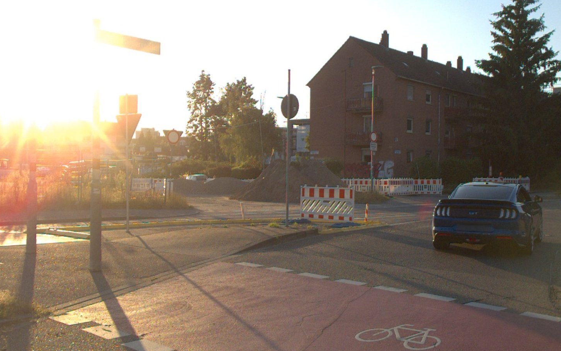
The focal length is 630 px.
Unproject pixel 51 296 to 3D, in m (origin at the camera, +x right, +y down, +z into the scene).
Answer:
(-2.73, 1.39, 7.69)

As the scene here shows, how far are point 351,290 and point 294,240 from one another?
5756mm

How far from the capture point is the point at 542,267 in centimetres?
1050

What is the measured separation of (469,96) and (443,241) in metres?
50.3

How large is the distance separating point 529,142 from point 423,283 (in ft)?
160

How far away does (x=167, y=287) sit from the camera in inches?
329

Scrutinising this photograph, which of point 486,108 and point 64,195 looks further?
point 486,108

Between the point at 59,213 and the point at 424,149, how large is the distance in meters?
41.8

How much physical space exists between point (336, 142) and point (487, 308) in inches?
1978

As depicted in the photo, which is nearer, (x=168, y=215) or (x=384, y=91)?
(x=168, y=215)

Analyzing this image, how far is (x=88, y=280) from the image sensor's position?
883 cm

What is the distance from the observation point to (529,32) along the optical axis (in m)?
55.8

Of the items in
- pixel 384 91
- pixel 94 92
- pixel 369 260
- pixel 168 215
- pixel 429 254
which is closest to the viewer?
pixel 94 92

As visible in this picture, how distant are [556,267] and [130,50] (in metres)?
7.84

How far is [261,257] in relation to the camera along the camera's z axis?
11.3 meters

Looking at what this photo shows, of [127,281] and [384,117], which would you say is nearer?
[127,281]

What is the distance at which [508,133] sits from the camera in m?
53.2

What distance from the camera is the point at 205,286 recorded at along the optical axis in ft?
28.0

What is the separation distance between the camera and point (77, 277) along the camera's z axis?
29.6 ft

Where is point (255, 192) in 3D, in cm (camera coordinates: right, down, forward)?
(-149, 95, 3834)

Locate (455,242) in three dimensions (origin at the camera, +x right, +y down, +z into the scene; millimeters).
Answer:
(3186, 1169, 11288)

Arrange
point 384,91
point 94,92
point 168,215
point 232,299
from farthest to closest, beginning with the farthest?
point 384,91 > point 168,215 > point 94,92 > point 232,299

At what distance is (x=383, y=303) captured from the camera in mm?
7510
